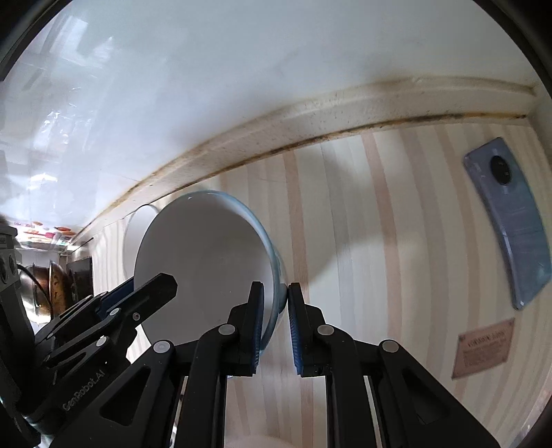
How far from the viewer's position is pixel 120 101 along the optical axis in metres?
0.12

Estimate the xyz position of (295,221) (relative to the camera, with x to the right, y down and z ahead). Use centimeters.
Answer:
(2.0, -1.3, 20.1)

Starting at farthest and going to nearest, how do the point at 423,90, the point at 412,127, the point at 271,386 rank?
the point at 271,386 > the point at 412,127 > the point at 423,90

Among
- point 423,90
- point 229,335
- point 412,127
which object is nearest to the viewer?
point 229,335

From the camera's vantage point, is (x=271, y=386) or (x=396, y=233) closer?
(x=396, y=233)

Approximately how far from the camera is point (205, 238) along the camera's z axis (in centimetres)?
15.1

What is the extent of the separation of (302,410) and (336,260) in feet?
0.56

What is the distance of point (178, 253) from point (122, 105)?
0.469 ft

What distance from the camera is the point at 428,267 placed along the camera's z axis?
0.14 m

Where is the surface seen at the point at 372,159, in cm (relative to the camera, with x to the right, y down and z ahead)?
(9.1, -7.0, 17.4)

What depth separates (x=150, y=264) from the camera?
142 millimetres

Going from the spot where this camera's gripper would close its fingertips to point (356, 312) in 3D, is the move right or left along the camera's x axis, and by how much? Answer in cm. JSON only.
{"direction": "right", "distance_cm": 7.0}

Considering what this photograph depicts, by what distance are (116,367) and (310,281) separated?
0.546ft

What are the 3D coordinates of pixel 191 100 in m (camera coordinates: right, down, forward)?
(-0.071, -0.116, 0.147)

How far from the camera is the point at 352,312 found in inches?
6.62

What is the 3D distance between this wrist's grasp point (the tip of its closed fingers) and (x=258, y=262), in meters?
0.03

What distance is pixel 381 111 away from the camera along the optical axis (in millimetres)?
157

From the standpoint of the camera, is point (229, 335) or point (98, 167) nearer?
point (229, 335)

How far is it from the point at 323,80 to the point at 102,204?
0.43 m

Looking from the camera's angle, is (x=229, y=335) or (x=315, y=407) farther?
(x=315, y=407)

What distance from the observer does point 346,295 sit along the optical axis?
17.2 cm

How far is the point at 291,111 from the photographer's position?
17.1 centimetres

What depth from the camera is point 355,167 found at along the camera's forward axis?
18.0 cm

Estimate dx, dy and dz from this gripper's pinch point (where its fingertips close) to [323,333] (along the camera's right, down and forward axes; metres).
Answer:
(0.018, 0.001, -0.056)

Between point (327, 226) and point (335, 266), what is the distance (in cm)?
3.6

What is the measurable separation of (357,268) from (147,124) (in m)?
0.24

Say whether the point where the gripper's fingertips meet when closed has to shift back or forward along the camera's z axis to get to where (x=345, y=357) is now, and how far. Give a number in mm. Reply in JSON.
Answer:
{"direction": "back", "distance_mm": 70}
